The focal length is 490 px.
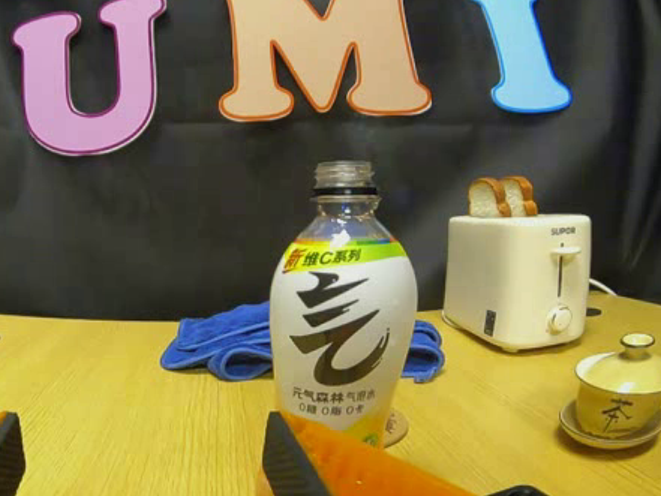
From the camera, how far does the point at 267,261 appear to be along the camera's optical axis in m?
0.74

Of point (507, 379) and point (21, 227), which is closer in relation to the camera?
point (507, 379)

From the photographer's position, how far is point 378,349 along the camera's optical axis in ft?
0.60

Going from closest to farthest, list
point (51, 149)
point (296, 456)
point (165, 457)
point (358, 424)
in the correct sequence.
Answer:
point (296, 456)
point (358, 424)
point (165, 457)
point (51, 149)

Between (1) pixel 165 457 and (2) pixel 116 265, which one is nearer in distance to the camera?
(1) pixel 165 457

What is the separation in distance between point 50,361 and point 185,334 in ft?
0.54

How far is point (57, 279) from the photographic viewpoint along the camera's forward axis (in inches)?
27.32

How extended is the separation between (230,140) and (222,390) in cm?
44.4

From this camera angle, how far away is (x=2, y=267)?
0.65 meters

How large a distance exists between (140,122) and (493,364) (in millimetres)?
629

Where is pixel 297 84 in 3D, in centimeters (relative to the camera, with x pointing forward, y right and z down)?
(70.3, -3.9, -28.2)

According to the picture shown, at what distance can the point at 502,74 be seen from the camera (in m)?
0.77

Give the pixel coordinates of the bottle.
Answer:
[342, 322]

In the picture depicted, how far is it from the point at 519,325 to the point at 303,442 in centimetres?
43.3

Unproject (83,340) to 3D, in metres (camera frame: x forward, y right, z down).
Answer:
(0.542, -0.305, 0.142)

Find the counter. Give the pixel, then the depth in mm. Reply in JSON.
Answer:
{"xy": [120, 382], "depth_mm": 418}

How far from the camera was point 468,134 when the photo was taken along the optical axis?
0.77 meters

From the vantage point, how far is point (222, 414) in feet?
1.23

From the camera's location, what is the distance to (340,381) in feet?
0.60
